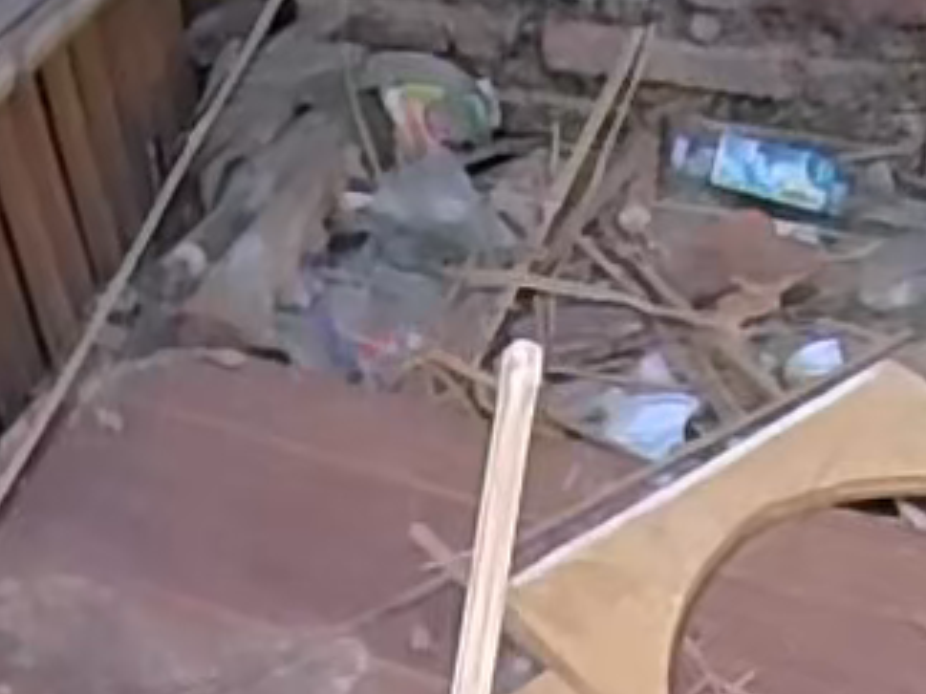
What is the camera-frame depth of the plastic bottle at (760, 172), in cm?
147.3
